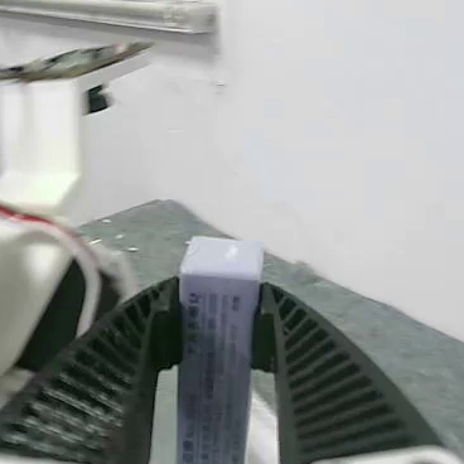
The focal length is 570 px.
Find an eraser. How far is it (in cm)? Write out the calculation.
Position in the image: (218, 370)
Edges: (184, 358), (250, 364)
Size in pixels = sqrt((250 - 184)^2 + (364 - 358)^2) = 66 px
Actual size: about 1.4 cm
Depth = focal length * actual size / size in pixels = 570 * 1.4 / 66 = 12.1 cm
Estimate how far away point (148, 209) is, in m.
0.81
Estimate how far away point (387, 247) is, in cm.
57.5
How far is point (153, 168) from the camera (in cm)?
80.9
